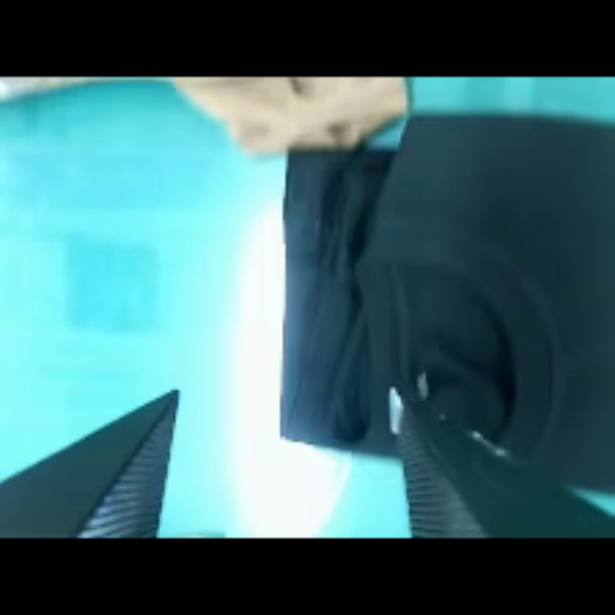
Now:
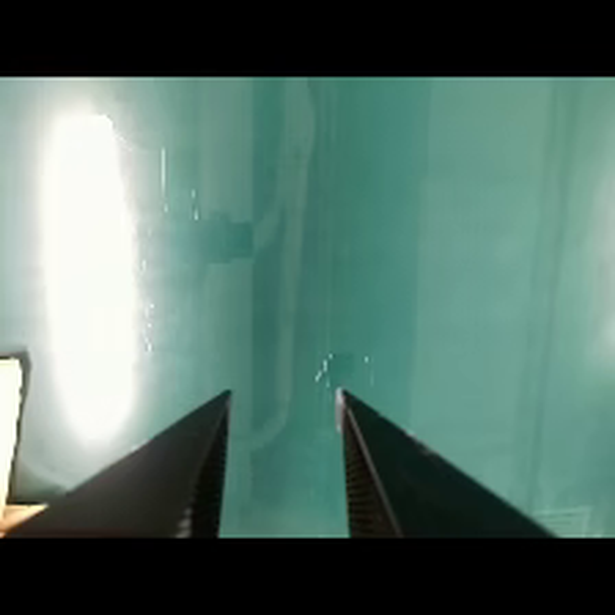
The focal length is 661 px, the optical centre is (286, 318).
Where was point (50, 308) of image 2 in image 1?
[252, 503]
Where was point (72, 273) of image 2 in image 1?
[276, 469]
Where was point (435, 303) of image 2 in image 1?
out of view
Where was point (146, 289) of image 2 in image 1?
[350, 492]
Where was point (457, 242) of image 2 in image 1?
out of view
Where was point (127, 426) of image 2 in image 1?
out of view
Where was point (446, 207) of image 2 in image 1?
out of view
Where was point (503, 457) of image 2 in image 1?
out of view
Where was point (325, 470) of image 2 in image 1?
out of view
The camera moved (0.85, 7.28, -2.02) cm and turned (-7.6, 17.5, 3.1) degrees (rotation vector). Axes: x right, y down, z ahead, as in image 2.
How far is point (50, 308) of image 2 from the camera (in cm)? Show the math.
Same point in image 1: (252, 503)
Lens distortion: small
Corrected for the turn = (252, 503) rotated by (7.6, -17.5, -3.1) degrees = (52, 426)
Disparity in y = 426 - 308 = 118 px
Pixels from centre = 426 - 318 = 108 px
Depth = (focal length * move down - pixels from centre * move ahead) / disparity = (661 * 7.28 - 108 * (-2.02)) / 118 = (4812.08 - (-218.16)) / 118 = 5030.24 / 118 = 42.6 cm
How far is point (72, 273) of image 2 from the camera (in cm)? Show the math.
Same point in image 1: (276, 469)
Lens distortion: small
Corrected for the turn = (276, 469) rotated by (7.6, -17.5, -3.1) degrees = (75, 390)
Disparity in y = 390 - 273 = 117 px
Pixels from centre = 390 - 318 = 72 px
Depth = (focal length * move down - pixels from centre * move ahead) / disparity = (661 * 7.28 - 72 * (-2.02)) / 117 = (4812.08 - (-145.44)) / 117 = 4957.52 / 117 = 42.4 cm
